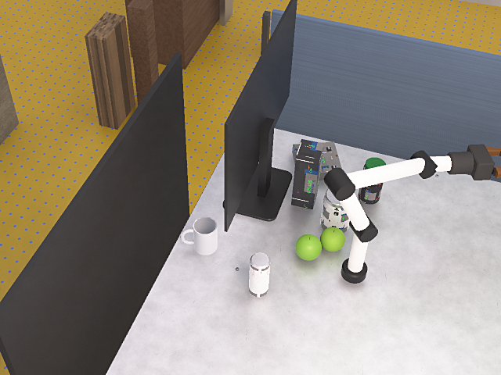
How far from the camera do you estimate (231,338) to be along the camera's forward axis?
183.3cm

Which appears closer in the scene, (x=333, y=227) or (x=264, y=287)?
(x=264, y=287)

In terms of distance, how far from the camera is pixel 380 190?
214.1cm

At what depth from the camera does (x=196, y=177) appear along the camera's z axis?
10.955 ft

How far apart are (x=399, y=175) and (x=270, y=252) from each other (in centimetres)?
44.7

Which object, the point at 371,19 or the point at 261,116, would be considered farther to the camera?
the point at 371,19

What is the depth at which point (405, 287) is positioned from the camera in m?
1.962

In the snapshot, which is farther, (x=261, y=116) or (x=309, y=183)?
(x=309, y=183)

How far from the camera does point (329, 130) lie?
2.804m

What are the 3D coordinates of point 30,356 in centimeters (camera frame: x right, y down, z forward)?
(-56.1, 43.3, 181.8)

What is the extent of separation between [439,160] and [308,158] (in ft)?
1.171

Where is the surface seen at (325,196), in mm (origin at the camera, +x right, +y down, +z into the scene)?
(214, 26, 2038)

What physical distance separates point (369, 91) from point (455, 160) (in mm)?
776

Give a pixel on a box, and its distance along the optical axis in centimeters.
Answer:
[307, 173], 205.3 centimeters

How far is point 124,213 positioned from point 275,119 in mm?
550

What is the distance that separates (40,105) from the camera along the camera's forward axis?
366.9 cm

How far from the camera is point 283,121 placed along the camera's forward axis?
9.350 feet

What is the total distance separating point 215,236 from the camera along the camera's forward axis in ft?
6.522

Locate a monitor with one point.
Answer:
(258, 131)
